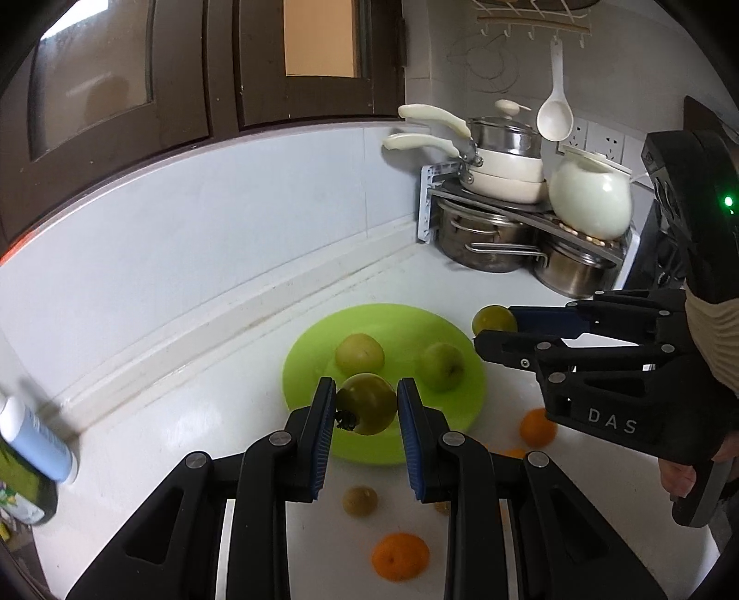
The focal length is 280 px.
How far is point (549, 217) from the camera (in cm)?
38.5
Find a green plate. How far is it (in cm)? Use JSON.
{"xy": [404, 330], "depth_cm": 36.4}
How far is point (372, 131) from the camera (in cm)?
39.6
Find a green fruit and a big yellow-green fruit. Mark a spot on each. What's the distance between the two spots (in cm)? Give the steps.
Green fruit: pixel (439, 367), depth ≈ 27.0 cm
Big yellow-green fruit: pixel (360, 353), depth ≈ 28.3 cm
Difference in the image plane ≈ 7.9 cm
Depth difference = 28.3 - 27.0 = 1.3 cm
Total distance = √(difference in the image plane² + depth difference²) = √(7.9² + 1.3²) = 8.0 cm
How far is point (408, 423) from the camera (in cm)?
8.9
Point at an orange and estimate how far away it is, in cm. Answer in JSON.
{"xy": [401, 555], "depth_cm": 14.3}
